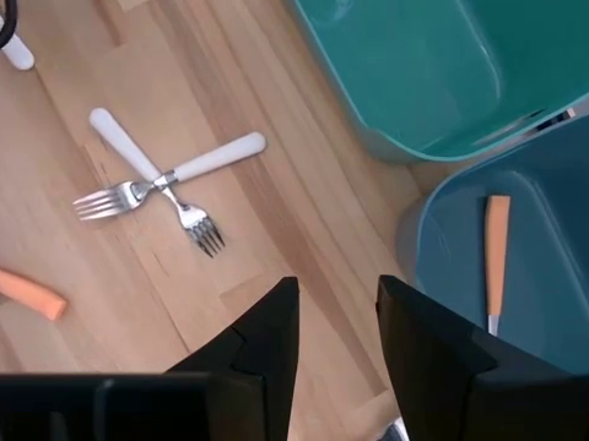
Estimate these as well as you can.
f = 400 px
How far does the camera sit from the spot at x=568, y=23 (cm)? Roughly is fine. 29
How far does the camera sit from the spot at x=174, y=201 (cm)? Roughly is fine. 36
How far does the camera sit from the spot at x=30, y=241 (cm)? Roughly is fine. 36
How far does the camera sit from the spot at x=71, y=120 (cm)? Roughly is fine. 36
